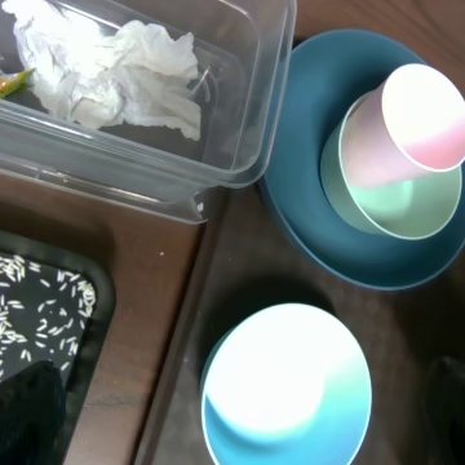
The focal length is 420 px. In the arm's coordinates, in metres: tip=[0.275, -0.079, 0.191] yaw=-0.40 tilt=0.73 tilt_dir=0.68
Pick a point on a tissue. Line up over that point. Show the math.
Tissue: pixel (110, 79)
Where the gripper would land: (120, 329)
Offset right in the picture: about -0.020 m
Offset up in the picture: about 0.158 m
Picture right, in the arm's axes = (cos(yaw), sin(yaw)) = (cos(-0.40), sin(-0.40)) = (0.921, -0.389)
Picture up, in the arm's axes = (-sin(yaw), cos(yaw)) = (0.389, 0.921)
Move = offset right * picture right + offset up * picture up = -0.020 * (0.921, -0.389) + 0.158 * (0.389, 0.921) = (0.043, 0.153) m
New position = tip + move = (0.275, -0.079) + (0.043, 0.153) = (0.318, 0.074) m
Length of the move = sqrt(0.043^2 + 0.153^2) = 0.159 m
Already lined up (within 0.02 m)? 0.159 >= 0.02, so no
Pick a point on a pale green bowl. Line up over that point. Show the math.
Pale green bowl: pixel (406, 211)
Where the gripper would land: (120, 329)
Offset right in the picture: about 0.220 m
Offset up in the picture: about 0.096 m
Picture right, in the arm's axes = (cos(yaw), sin(yaw)) = (cos(-0.40), sin(-0.40)) = (0.921, -0.389)
Picture up, in the arm's axes = (-sin(yaw), cos(yaw)) = (0.389, 0.921)
Move = offset right * picture right + offset up * picture up = 0.220 * (0.921, -0.389) + 0.096 * (0.389, 0.921) = (0.240, 0.003) m
New position = tip + move = (0.275, -0.079) + (0.240, 0.003) = (0.515, -0.076) m
Length of the move = sqrt(0.240^2 + 0.003^2) = 0.240 m
Already lined up (within 0.02 m)? 0.240 >= 0.02, so no
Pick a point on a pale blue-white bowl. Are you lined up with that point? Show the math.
Pale blue-white bowl: pixel (287, 389)
Where the gripper would land: (120, 329)
Offset right in the picture: about 0.121 m
Offset up in the picture: about -0.043 m
Picture right, in the arm's axes = (cos(yaw), sin(yaw)) = (cos(-0.40), sin(-0.40)) = (0.921, -0.389)
Picture up, in the arm's axes = (-sin(yaw), cos(yaw)) = (0.389, 0.921)
Move = offset right * picture right + offset up * picture up = 0.121 * (0.921, -0.389) + (-0.043) * (0.389, 0.921) = (0.095, -0.087) m
New position = tip + move = (0.275, -0.079) + (0.095, -0.087) = (0.370, -0.166) m
Length of the move = sqrt(0.095^2 + (-0.087)^2) = 0.129 m
Lined up (within 0.02 m)? 0.129 >= 0.02, so no
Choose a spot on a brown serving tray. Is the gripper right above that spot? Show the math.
Brown serving tray: pixel (416, 324)
Where the gripper would land: (120, 329)
Offset right in the picture: about 0.251 m
Offset up in the picture: about 0.002 m
Picture right, in the arm's axes = (cos(yaw), sin(yaw)) = (cos(-0.40), sin(-0.40)) = (0.921, -0.389)
Picture up, in the arm's axes = (-sin(yaw), cos(yaw)) = (0.389, 0.921)
Move = offset right * picture right + offset up * picture up = 0.251 * (0.921, -0.389) + 0.002 * (0.389, 0.921) = (0.232, -0.096) m
New position = tip + move = (0.275, -0.079) + (0.232, -0.096) = (0.507, -0.175) m
Length of the move = sqrt(0.232^2 + (-0.096)^2) = 0.251 m
Lined up (within 0.02 m)? 0.251 >= 0.02, so no
